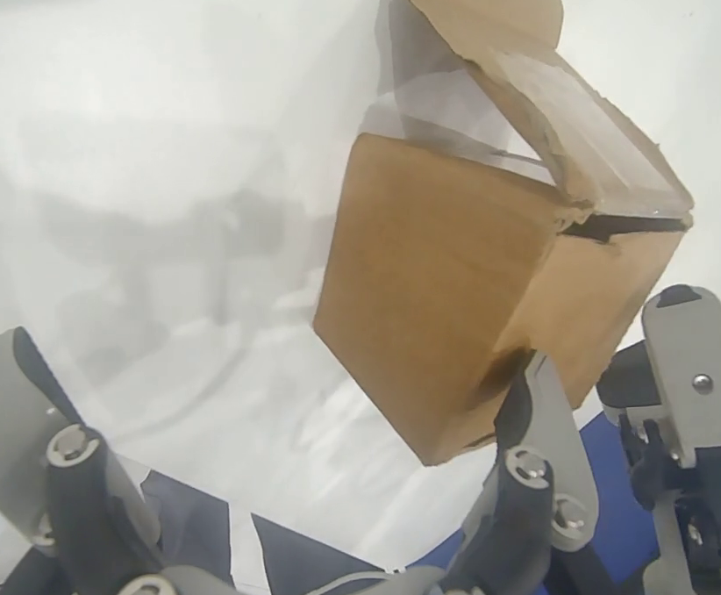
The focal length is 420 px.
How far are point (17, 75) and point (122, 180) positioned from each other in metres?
0.033

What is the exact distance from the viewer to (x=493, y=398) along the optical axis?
12.8cm

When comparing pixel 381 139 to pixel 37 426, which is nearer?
pixel 37 426

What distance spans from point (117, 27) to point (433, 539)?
50.6 cm

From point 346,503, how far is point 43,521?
0.257m

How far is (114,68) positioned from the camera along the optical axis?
0.102 meters

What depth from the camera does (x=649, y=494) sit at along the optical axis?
152 mm

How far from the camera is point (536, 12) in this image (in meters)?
0.160

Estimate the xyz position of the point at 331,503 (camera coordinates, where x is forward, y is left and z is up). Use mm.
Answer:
(284, 19, -145)

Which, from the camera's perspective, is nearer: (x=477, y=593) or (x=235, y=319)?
(x=477, y=593)

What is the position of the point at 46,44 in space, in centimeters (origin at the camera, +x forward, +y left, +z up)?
(9.2, 7.4, 6.0)

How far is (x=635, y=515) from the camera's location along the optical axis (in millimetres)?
511

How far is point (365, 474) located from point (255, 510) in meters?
0.082

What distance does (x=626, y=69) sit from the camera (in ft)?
0.690

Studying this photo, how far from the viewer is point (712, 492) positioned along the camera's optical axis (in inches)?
4.93

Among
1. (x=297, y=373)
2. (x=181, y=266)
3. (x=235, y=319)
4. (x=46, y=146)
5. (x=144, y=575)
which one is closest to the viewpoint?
(x=144, y=575)

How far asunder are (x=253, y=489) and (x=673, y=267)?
38.3 cm

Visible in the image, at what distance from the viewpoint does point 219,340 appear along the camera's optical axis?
16.2 cm

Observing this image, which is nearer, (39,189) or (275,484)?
(39,189)

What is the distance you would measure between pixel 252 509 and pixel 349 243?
0.177 metres

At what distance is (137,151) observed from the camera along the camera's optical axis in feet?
0.375

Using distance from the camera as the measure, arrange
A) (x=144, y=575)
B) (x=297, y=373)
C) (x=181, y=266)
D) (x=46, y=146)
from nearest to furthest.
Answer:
1. (x=144, y=575)
2. (x=46, y=146)
3. (x=181, y=266)
4. (x=297, y=373)

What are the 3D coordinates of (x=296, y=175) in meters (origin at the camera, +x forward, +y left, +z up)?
(0.146, 0.022, 0.041)
